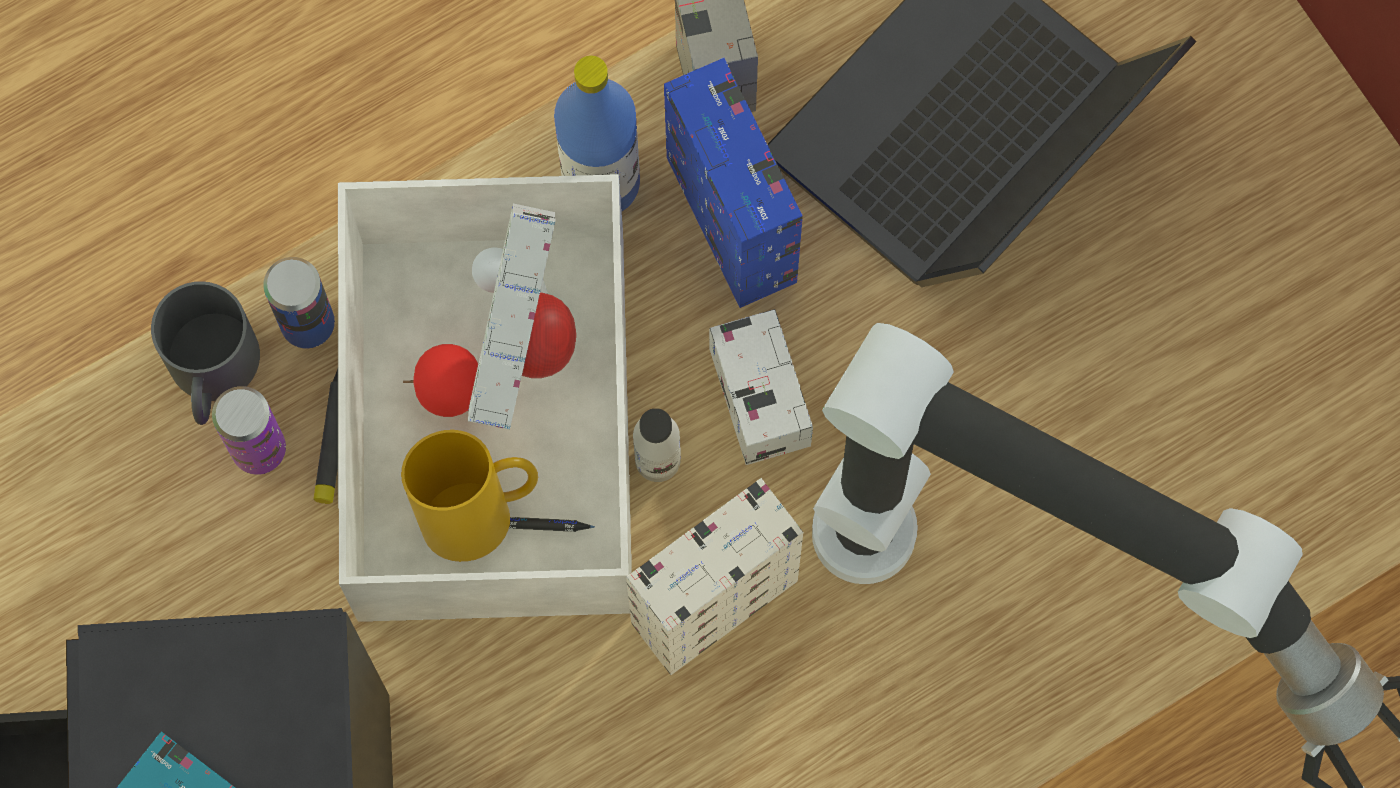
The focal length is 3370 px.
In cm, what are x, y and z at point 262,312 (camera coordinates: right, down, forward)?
(-42.4, -7.9, 326.9)

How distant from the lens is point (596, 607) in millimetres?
3158

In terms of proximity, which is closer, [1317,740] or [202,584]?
[1317,740]

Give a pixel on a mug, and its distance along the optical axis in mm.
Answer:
[205,342], 3257 mm

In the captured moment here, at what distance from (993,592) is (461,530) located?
508mm

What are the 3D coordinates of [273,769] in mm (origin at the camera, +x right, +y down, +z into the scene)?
(-349, 307, 2758)

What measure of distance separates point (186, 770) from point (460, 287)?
0.704 meters

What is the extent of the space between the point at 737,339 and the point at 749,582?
0.269 m

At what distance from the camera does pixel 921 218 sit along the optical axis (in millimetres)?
3278

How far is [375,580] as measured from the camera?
3025 millimetres

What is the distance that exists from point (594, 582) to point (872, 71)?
61.8 cm

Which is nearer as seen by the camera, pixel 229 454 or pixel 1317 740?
pixel 1317 740

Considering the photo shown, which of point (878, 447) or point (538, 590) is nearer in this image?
point (878, 447)

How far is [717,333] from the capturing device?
318.5 cm

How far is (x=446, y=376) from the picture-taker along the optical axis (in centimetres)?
317.7

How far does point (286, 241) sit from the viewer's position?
3930 mm

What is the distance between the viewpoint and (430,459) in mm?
3160

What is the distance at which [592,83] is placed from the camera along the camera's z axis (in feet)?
9.874
